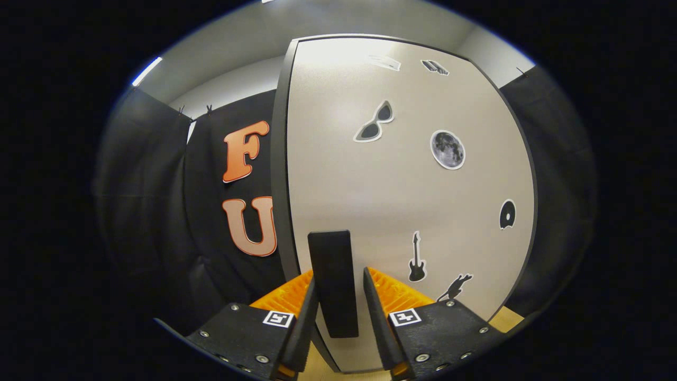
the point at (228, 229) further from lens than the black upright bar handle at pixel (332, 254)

yes

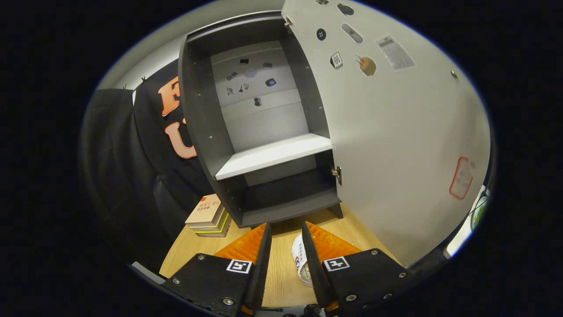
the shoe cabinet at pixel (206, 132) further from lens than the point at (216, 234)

no

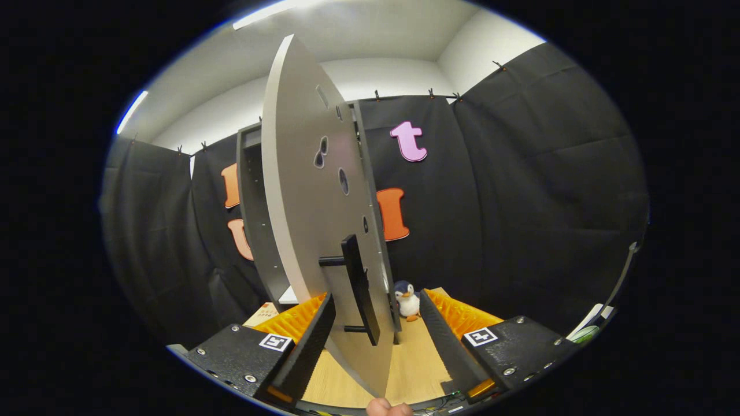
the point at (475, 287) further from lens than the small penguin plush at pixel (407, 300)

yes

